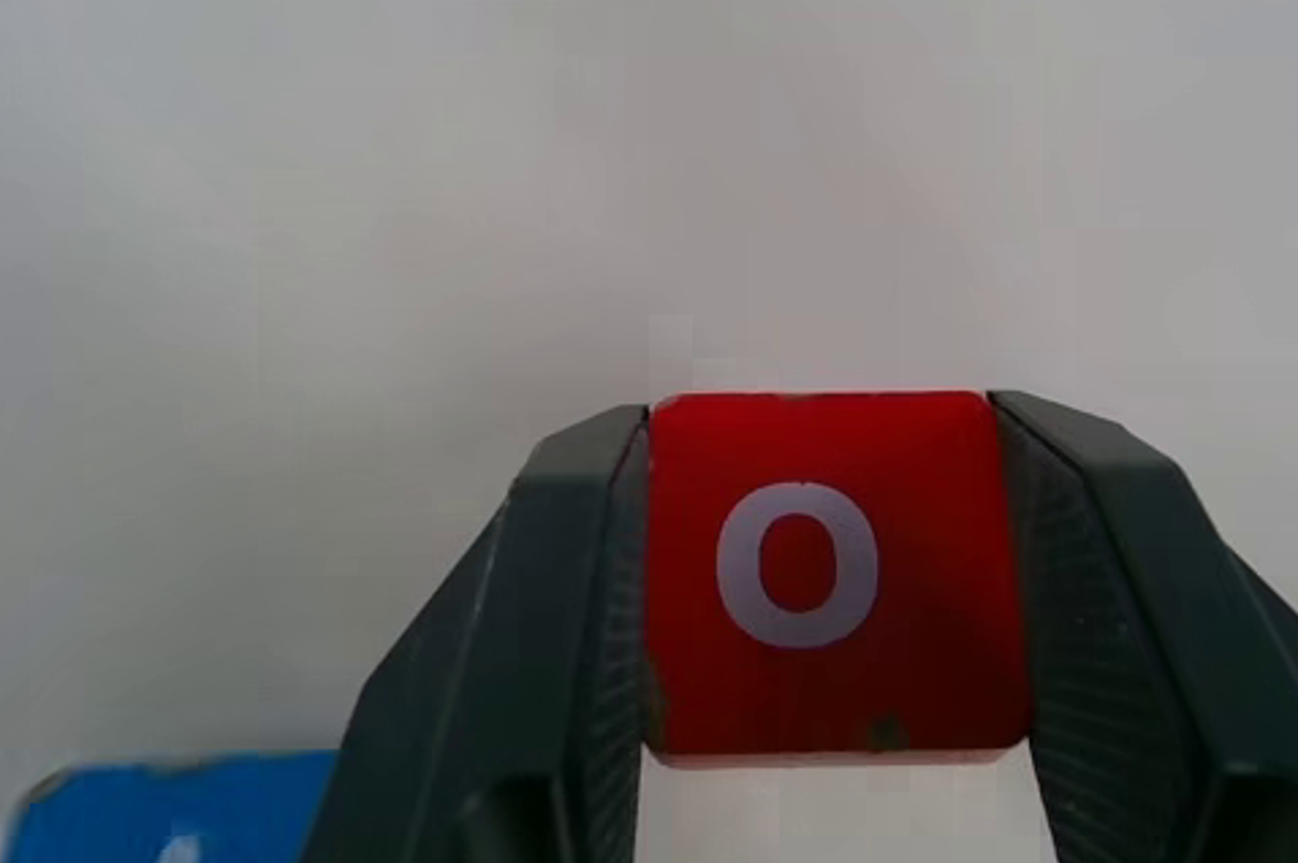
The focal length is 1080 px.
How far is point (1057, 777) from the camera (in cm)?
8.0
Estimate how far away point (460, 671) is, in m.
0.063
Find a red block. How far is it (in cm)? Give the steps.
Pixel: (829, 554)
Edge pixels: (831, 398), (839, 750)
Span in the image = √((839 − 831)² + (750 − 398)²) = 352 px
Actual span ≈ 3.1 cm
Depth = focal length × actual span / span in the image = 1080 × 3.1 / 352 = 9.5 cm
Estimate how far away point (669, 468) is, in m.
0.098
